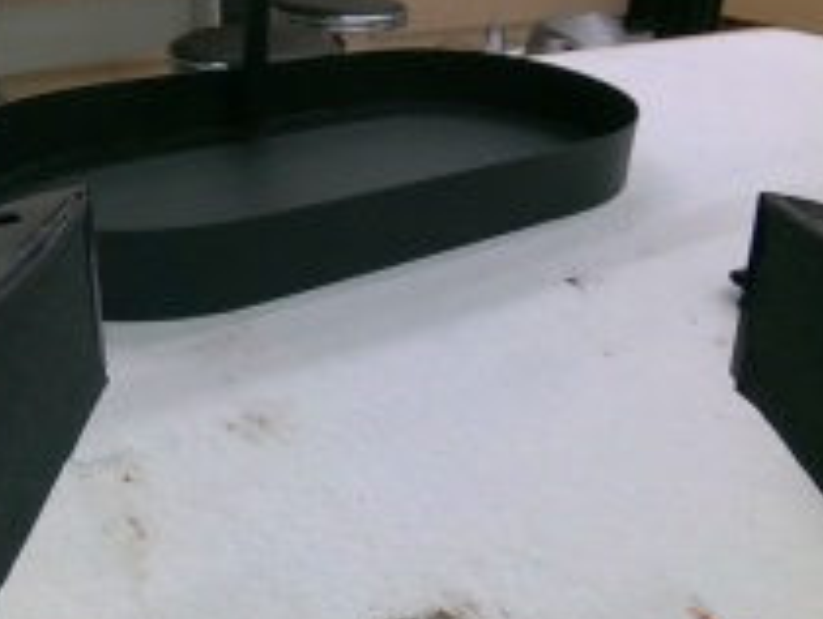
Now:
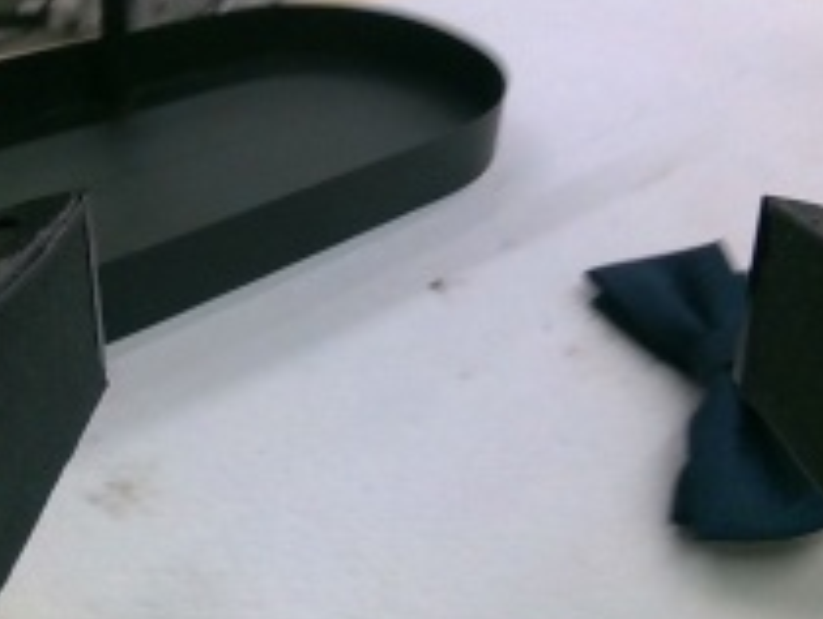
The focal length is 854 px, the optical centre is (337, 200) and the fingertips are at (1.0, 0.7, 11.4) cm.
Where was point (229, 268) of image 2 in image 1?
[360, 253]
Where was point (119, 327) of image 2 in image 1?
[255, 290]
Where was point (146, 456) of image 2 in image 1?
[282, 397]
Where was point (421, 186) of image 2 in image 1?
[550, 198]
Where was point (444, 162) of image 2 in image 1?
[572, 177]
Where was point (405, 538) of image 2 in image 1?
[553, 484]
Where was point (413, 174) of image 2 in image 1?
[540, 184]
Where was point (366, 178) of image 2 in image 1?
[490, 181]
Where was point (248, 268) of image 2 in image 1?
[382, 255]
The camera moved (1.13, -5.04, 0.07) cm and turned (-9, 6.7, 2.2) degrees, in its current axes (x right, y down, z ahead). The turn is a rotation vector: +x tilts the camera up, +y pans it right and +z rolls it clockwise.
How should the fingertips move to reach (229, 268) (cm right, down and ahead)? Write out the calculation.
Match in image 1: (360, 253)
Lens distortion: small
With the camera's turn undone = (360, 253) rotated by (9, -6.7, -2.2) degrees = (259, 119)
Parallax in y = 119 - 268 = -149 px
Pixels from centre = 119 - 200 = -81 px
Depth = (focal length * move down - pixels from centre * move ahead) / parallax = (854 * (-5.04) - (-81) * 0.07) / (-149) = (-4304.16 - (-5.67)) / (-149) = -4298.49 / (-149) = 28.8 cm
Right of the camera = (x - centre x) * depth / focal length = (229 - 337) * 28.8 / 854 = -3.6 cm
Down from the camera = (y - centre y) * depth / focal length = (268 - 200) * 28.8 / 854 = 2.3 cm
From the fingertips = (right, down, depth) - fingertips = (-3.6, 2.3, 28.8) - (1.0, 0.7, 11.4) = (-4.6, 1.6, 17.4) cm
Would closing now pinch that exact spot? no
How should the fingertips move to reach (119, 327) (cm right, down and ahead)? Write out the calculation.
Match in image 1: (255, 290)
Lens distortion: small
With the camera's turn undone = (255, 290) rotated by (9, -6.7, -2.2) degrees = (154, 161)
Parallax in y = 161 - 327 = -166 px
Pixels from centre = 161 - 200 = -39 px
Depth = (focal length * move down - pixels from centre * move ahead) / parallax = (854 * (-5.04) - (-39) * 0.07) / (-166) = (-4304.16 - (-2.73)) / (-166) = -4301.43 / (-166) = 25.9 cm
Right of the camera = (x - centre x) * depth / focal length = (119 - 337) * 25.9 / 854 = -6.6 cm
Down from the camera = (y - centre y) * depth / focal length = (327 - 200) * 25.9 / 854 = 3.9 cm
From the fingertips = (right, down, depth) - fingertips = (-6.6, 3.9, 25.9) - (1.0, 0.7, 11.4) = (-7.6, 3.2, 14.5) cm
Would closing now pinch that exact spot? no
